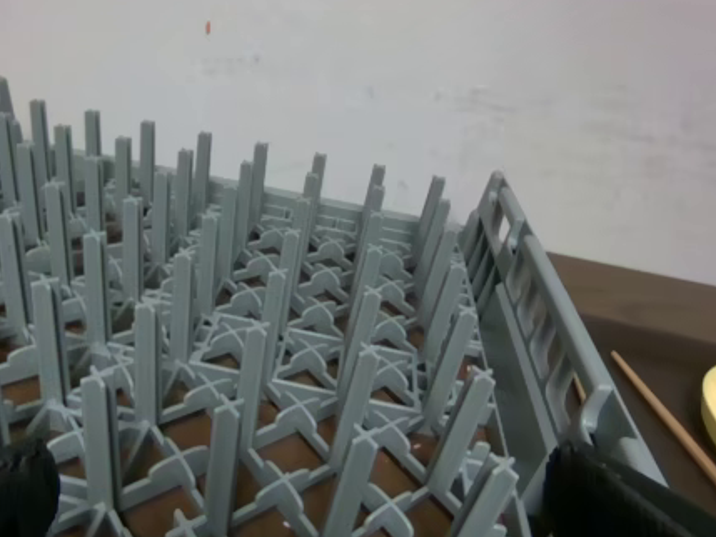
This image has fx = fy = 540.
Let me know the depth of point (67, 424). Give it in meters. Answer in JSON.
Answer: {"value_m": 0.27}
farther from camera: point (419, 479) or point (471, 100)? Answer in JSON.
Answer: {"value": "point (471, 100)"}
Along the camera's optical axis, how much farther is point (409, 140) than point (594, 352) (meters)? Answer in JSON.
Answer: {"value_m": 0.31}
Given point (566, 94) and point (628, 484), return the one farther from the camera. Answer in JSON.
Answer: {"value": "point (566, 94)"}
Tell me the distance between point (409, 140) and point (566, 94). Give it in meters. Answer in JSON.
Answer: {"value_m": 0.15}
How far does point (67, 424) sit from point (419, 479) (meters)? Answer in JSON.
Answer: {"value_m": 0.19}
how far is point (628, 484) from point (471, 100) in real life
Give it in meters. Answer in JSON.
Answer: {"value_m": 0.53}
